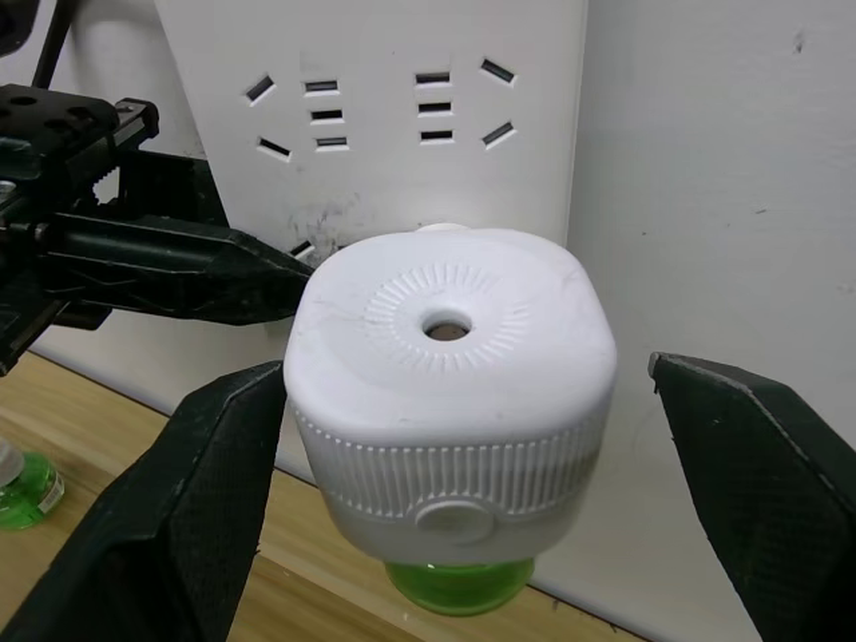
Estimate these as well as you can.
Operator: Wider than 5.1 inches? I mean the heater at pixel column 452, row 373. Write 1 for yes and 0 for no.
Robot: 0
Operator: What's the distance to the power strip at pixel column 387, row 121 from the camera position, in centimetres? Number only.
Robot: 11
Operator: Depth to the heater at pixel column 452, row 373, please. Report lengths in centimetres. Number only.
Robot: 8
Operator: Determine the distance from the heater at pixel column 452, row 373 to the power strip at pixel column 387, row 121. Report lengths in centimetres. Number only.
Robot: 6
